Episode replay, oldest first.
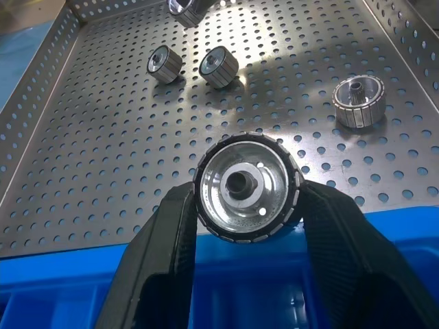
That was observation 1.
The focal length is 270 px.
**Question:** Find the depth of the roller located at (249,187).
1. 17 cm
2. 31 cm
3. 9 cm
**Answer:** 3

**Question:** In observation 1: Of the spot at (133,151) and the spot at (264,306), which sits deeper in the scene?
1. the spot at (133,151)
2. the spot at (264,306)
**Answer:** 1

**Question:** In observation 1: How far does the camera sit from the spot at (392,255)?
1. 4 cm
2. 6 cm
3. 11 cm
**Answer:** 2

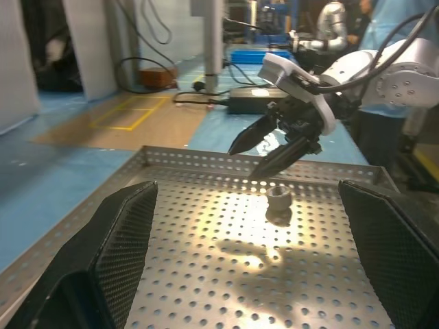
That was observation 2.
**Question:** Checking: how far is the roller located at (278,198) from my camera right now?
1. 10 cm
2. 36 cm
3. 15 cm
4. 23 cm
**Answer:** 2

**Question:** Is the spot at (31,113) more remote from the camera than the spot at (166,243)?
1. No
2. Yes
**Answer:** 2

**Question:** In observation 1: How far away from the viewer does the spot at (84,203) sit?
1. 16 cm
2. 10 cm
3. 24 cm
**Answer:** 3

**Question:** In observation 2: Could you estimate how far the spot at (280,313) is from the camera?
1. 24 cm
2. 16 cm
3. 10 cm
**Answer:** 1

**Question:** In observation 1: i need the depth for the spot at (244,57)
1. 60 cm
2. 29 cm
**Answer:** 2

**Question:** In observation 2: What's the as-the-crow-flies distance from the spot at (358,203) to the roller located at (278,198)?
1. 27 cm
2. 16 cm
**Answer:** 1

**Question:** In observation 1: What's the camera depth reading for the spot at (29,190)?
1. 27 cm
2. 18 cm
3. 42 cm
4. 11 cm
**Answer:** 1

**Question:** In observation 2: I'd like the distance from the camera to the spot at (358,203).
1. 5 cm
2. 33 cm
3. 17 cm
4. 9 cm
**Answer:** 4

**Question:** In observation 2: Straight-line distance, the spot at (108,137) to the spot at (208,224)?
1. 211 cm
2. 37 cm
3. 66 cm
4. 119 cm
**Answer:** 2

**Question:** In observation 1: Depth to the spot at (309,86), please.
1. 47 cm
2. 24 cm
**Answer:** 2

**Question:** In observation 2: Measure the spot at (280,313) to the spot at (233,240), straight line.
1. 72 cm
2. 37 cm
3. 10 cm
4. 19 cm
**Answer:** 3

